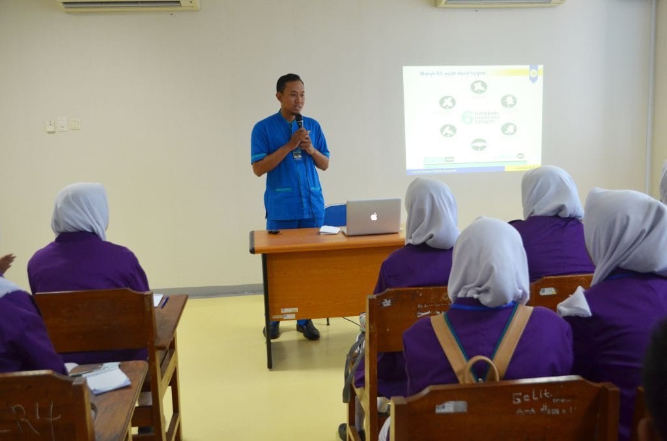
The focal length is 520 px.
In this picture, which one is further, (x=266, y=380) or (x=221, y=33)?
(x=221, y=33)

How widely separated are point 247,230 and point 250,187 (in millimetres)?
407

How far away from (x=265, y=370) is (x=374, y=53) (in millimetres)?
3061

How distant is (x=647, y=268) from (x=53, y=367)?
1527 millimetres

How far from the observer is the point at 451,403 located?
1.02m

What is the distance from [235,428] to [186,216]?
2637 mm

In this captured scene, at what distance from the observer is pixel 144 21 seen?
14.9ft

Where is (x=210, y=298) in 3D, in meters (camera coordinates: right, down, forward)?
(-1.13, 0.71, 4.79)

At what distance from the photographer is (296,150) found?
3.70 m

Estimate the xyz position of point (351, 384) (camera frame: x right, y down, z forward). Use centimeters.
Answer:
(7, 64, 204)

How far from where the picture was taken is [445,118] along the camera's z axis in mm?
5035

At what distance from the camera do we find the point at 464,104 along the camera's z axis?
199 inches

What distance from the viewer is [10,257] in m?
1.85

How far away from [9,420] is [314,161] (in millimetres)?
2871

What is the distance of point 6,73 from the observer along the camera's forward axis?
177 inches

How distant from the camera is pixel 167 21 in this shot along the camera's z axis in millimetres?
4566

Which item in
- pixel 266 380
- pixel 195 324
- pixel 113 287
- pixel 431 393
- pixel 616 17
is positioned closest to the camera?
pixel 431 393

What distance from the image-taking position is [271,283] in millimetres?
3158

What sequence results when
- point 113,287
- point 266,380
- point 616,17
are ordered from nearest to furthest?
point 113,287, point 266,380, point 616,17

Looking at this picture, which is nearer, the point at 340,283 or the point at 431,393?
the point at 431,393

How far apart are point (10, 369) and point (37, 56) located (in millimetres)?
4123

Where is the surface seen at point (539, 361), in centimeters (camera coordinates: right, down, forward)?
(47, 32, 120)

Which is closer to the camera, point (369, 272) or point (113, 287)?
point (113, 287)
